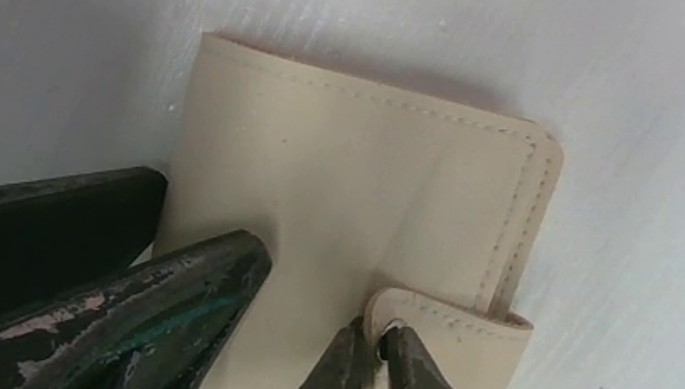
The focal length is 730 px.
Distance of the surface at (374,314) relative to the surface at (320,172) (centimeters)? 3.2
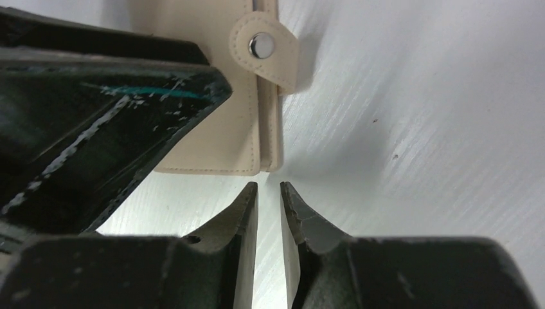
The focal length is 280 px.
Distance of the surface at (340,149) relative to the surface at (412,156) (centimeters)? 3.4
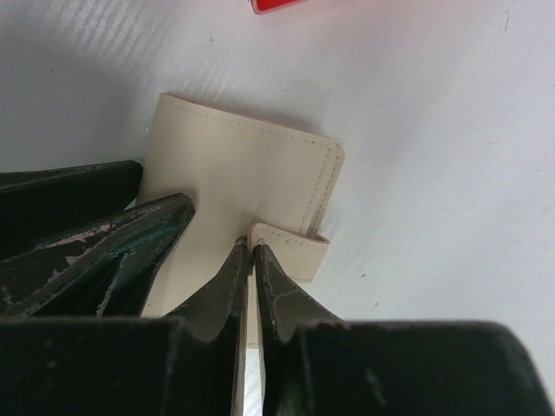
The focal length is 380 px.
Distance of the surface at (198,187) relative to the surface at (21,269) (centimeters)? 7.3
